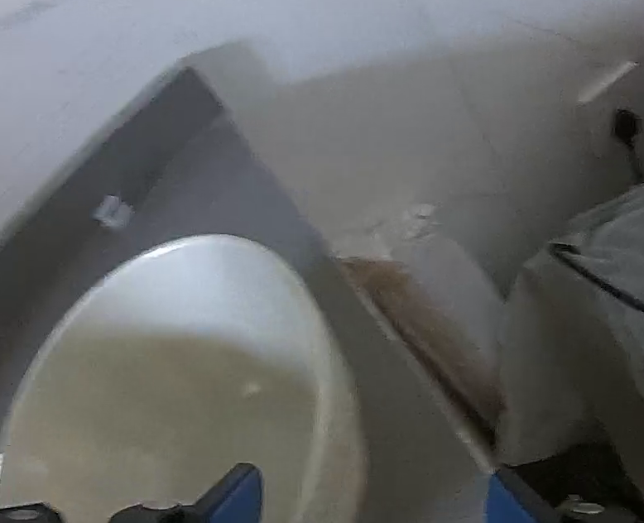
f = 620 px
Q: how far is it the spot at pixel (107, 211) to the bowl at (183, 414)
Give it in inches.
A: 8.5
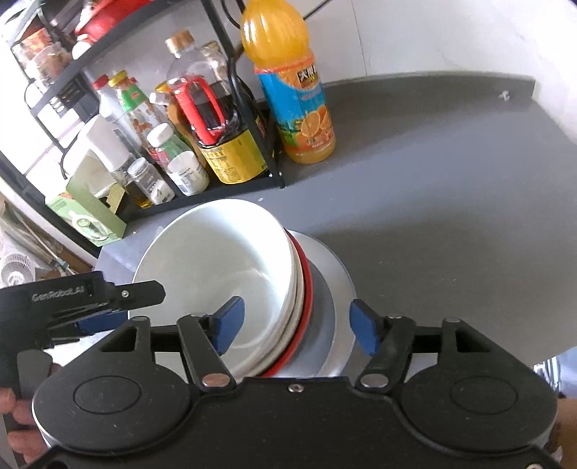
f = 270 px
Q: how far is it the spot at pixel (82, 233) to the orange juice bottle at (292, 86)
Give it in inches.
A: 19.7
